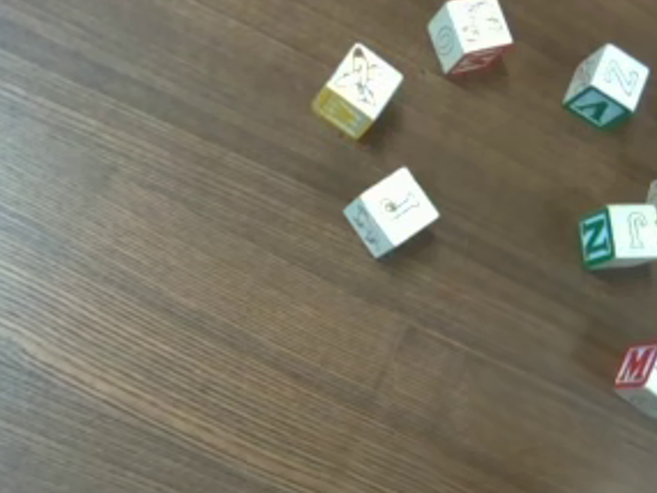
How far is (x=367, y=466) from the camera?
0.359 meters

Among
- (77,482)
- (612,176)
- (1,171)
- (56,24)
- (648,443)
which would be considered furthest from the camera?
(612,176)

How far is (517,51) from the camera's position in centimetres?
43.7

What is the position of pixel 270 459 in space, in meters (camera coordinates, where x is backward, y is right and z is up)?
(-0.347, -0.027, -0.100)

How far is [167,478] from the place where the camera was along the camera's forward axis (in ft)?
1.092

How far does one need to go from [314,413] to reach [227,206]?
4.31 inches

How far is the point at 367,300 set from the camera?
37.8 centimetres

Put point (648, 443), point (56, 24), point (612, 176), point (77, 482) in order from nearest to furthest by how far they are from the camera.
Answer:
point (77, 482) → point (56, 24) → point (648, 443) → point (612, 176)

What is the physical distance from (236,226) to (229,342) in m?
0.057

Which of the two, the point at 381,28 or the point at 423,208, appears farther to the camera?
the point at 381,28

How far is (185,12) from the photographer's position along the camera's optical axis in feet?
1.272

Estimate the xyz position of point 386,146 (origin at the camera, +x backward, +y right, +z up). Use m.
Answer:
(-0.401, 0.030, 0.053)

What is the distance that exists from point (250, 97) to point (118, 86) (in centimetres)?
6.5

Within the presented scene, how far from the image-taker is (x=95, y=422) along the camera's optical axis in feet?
1.083

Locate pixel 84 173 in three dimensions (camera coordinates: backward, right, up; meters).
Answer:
(-0.354, -0.116, 0.034)

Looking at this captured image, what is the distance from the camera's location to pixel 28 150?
1.147 ft

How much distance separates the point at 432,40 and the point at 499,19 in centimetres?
3.9

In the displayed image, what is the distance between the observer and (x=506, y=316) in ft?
1.300

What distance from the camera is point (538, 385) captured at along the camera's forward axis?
0.393 meters

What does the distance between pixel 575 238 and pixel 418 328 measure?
0.109m

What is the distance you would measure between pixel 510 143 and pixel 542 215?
44mm

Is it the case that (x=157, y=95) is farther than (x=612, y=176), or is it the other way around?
(x=612, y=176)

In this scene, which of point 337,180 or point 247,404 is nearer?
point 247,404
